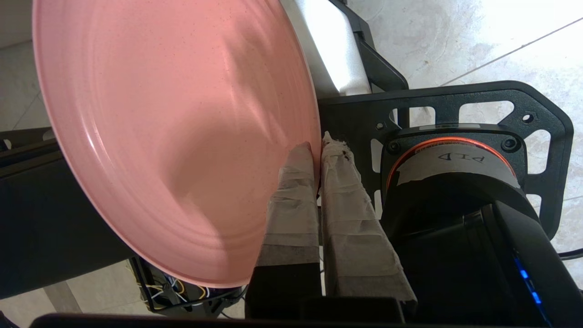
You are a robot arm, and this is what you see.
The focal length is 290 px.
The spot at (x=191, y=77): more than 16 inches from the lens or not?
No
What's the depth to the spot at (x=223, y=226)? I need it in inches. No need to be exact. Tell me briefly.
Roughly 8 inches from the viewpoint.
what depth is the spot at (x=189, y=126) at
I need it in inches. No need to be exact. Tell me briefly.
Its depth is about 8 inches.
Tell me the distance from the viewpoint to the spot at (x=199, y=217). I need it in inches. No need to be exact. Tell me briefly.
Roughly 8 inches.
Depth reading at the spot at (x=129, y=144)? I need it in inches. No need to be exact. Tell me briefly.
Around 8 inches.
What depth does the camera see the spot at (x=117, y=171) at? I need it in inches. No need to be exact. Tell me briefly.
Roughly 8 inches from the viewpoint.
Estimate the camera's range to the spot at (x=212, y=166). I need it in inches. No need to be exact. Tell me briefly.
The spot at (x=212, y=166) sits about 8 inches away.
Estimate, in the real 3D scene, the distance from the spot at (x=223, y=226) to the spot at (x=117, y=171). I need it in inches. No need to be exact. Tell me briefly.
My estimate is 3 inches.
